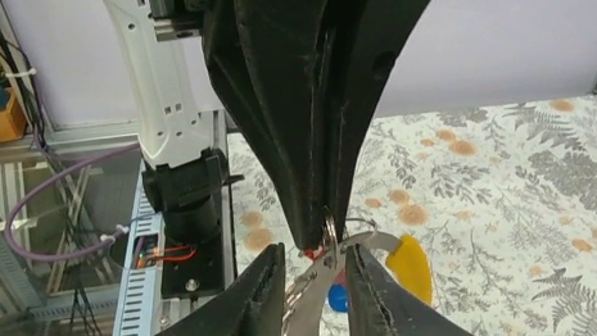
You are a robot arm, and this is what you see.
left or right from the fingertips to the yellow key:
right
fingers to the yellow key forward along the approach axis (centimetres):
3.6
